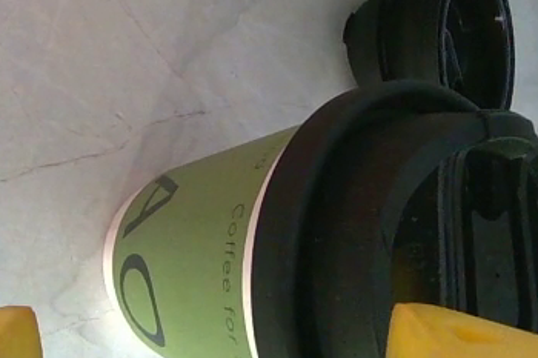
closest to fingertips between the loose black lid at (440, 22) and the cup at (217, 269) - the cup
